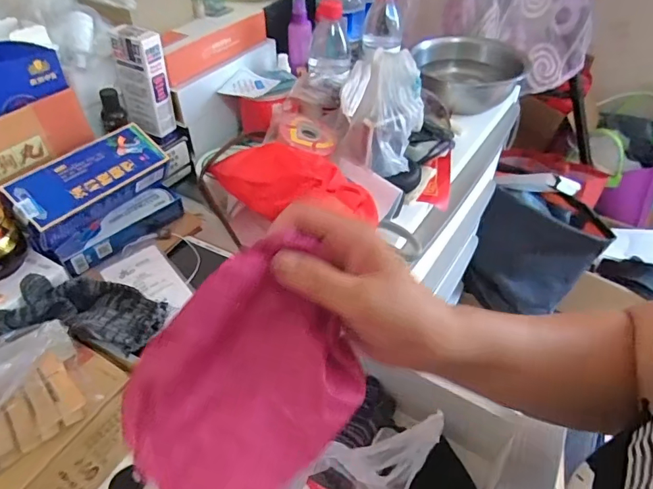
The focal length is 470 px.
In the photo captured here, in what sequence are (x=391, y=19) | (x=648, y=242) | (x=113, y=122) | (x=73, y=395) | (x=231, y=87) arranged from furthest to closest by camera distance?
(x=648, y=242) → (x=391, y=19) → (x=231, y=87) → (x=113, y=122) → (x=73, y=395)

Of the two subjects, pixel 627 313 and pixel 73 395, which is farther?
pixel 627 313

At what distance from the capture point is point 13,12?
1.640 feet

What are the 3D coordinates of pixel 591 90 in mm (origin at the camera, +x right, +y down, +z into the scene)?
(905, -528, 1635)

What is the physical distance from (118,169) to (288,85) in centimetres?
26.7

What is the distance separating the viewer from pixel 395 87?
1.894ft

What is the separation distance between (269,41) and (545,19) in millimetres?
669

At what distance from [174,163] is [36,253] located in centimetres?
22.0

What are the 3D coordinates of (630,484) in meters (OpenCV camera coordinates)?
(0.160, 0.127, 0.252)

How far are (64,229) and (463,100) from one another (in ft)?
2.069

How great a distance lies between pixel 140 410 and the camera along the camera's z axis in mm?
245

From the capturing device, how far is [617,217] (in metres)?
1.544

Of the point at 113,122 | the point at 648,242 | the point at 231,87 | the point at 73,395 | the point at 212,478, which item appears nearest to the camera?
the point at 212,478

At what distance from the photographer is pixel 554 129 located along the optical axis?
4.980 ft

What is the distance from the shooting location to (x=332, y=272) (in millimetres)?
262

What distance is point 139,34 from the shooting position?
51.8 cm

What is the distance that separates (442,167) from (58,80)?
505 millimetres

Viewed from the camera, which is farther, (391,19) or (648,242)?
(648,242)

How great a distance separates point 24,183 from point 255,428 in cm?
34.5

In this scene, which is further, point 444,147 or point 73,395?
point 444,147

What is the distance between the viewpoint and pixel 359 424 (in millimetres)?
543

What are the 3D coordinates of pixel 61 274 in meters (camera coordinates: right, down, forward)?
(-0.254, 0.029, 0.439)

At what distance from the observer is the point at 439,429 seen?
37.9cm
